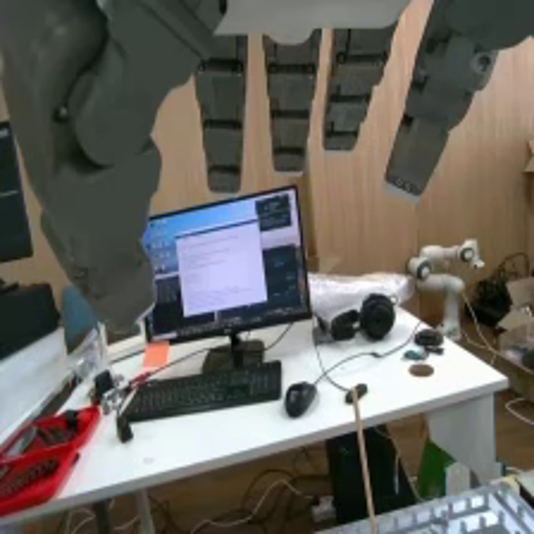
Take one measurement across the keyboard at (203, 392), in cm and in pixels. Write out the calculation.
Physical size ≈ 43.8 cm
Endpoints: (128, 405), (281, 379)
Size in the image = √((281 - 128)² + (405 - 379)²) = 155 px
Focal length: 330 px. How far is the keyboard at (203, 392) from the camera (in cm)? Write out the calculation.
Distance = focal length · physical size / size in the image = 330 · 43.8 / 155 = 93.3 cm
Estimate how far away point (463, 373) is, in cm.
80.4
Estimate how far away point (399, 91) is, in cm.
256.1
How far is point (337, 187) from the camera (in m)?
2.576
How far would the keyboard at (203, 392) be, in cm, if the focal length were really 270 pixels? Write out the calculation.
Distance = focal length · physical size / size in the image = 270 · 43.8 / 155 = 76.3 cm
